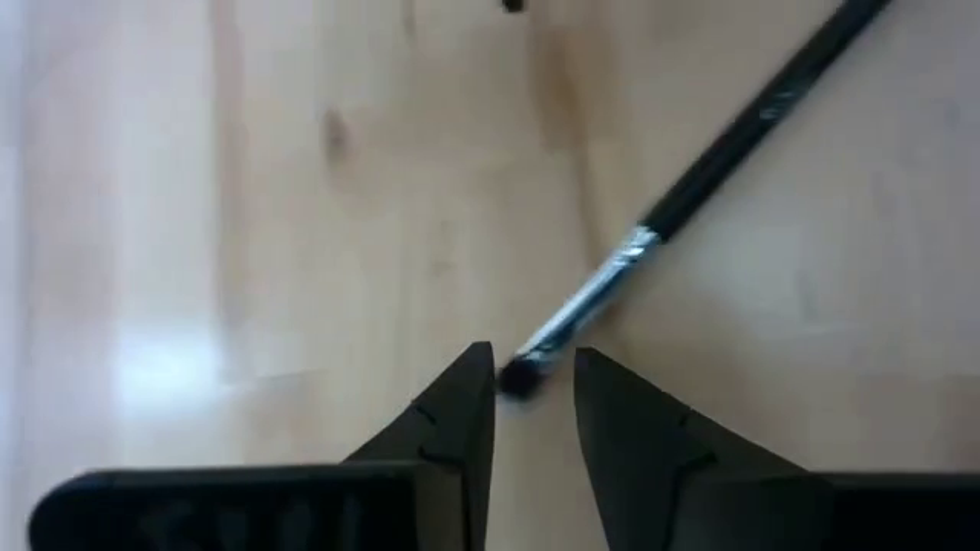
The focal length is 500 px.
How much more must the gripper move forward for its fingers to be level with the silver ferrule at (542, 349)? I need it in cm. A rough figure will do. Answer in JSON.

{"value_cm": 1}

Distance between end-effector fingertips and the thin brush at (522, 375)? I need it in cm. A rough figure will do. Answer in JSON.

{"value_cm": 1}

